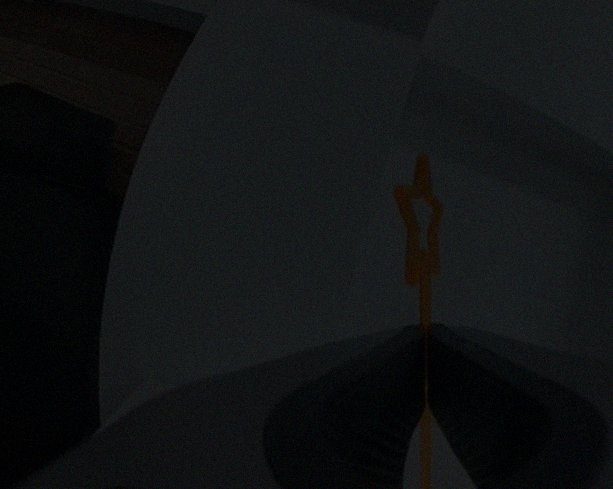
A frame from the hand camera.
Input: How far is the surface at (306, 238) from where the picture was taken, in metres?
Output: 0.458
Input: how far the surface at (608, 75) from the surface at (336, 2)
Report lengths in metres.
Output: 0.793
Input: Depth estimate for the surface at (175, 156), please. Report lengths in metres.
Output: 0.469
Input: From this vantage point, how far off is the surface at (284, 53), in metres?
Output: 0.440
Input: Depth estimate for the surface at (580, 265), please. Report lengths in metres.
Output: 0.595
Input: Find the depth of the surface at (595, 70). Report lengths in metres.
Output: 0.396
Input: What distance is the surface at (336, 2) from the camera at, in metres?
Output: 0.411
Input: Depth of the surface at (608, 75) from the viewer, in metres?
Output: 0.391
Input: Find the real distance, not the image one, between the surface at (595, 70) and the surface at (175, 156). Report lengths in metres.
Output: 1.026
